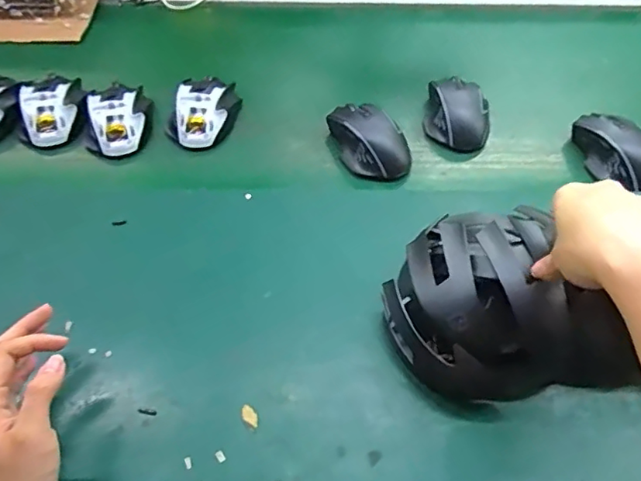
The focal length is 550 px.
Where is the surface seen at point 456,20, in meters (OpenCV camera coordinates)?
(0.201, -0.324, 0.811)

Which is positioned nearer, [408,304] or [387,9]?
[408,304]

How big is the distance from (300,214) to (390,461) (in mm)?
263

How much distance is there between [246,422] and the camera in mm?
422

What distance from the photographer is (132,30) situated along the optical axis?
2.666 feet

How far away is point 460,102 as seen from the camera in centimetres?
63.5

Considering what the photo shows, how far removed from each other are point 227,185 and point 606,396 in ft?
1.33

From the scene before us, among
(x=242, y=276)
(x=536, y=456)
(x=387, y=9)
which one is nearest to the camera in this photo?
(x=536, y=456)

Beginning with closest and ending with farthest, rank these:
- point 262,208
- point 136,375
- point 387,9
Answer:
1. point 136,375
2. point 262,208
3. point 387,9

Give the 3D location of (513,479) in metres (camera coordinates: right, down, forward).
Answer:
(0.137, 0.170, 0.392)

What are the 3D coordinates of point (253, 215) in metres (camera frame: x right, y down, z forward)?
(-0.068, -0.026, 0.565)

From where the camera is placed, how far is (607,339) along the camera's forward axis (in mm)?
434

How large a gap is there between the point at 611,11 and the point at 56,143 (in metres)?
0.80

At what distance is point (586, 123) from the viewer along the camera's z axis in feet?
2.07

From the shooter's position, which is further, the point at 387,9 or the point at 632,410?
the point at 387,9

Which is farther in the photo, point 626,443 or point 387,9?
point 387,9

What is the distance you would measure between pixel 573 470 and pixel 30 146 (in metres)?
0.63

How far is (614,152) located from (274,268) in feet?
1.27

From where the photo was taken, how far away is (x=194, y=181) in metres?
0.59

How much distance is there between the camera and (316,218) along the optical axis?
22.44 inches

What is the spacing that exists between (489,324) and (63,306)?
36.4 cm

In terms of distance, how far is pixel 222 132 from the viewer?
2.089 feet

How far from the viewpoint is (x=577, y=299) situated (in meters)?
0.42
